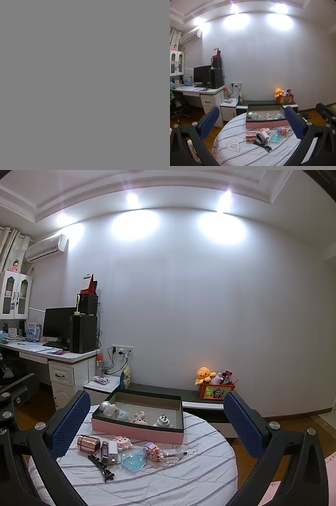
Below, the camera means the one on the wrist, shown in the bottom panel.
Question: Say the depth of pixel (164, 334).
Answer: 154 cm

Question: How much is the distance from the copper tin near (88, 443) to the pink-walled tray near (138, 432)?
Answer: 14 cm

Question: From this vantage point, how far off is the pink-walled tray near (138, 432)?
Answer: 38 cm

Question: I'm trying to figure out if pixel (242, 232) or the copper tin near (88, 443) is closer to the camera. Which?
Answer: the copper tin near (88, 443)

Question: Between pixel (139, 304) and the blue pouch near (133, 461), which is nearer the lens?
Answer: the blue pouch near (133, 461)

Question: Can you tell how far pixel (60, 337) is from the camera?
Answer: 147 cm

